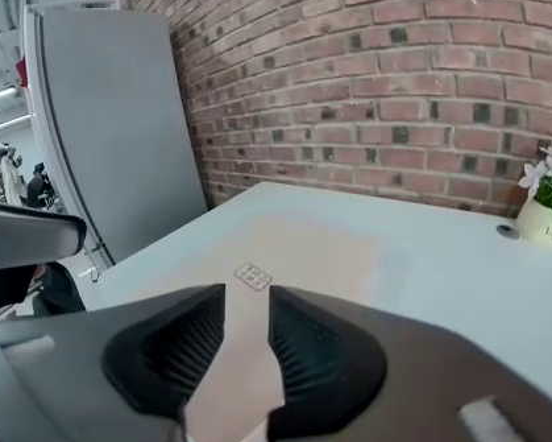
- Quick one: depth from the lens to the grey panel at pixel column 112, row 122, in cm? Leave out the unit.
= 46.2
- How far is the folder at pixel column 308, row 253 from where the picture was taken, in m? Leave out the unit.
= 0.374
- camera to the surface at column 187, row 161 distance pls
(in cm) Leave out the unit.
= 77.0
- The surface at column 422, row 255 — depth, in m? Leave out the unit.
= 0.337
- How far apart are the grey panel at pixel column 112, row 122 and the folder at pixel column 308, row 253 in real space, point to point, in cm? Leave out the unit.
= 71.2
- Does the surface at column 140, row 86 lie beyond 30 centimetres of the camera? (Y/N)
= Y
